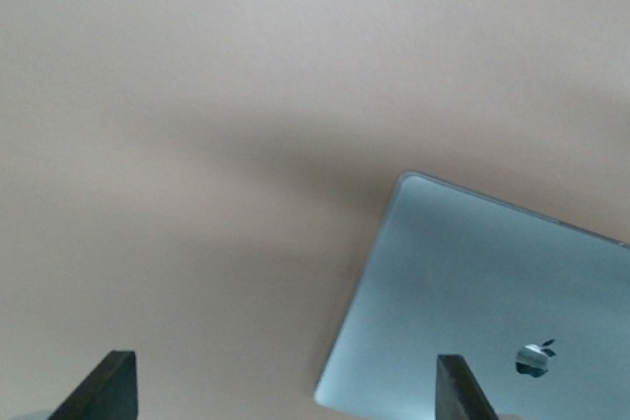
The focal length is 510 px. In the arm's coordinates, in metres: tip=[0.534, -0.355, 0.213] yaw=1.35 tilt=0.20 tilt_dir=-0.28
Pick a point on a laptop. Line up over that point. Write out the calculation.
Laptop: pixel (526, 330)
Spot straight below the gripper: (309, 170)
Error right in the picture: about 0.169 m
Error up in the picture: about -0.131 m
Picture right, in the arm's axes = (cos(yaw), sin(yaw)) = (cos(1.35), sin(1.35)) = (0.219, 0.976)
Picture up, in the arm's axes = (-sin(yaw), cos(yaw)) = (-0.976, 0.219)
Move = error right * picture right + error up * picture up = 0.169 * (0.219, 0.976) + (-0.131) * (-0.976, 0.219) = (0.165, 0.136) m
New position = tip + move = (0.534, -0.355) + (0.165, 0.136) = (0.699, -0.219) m
Distance to move = sqrt(0.165^2 + 0.136^2) = 0.214 m
Already lined up (within 0.02 m)? 0.214 >= 0.02, so no
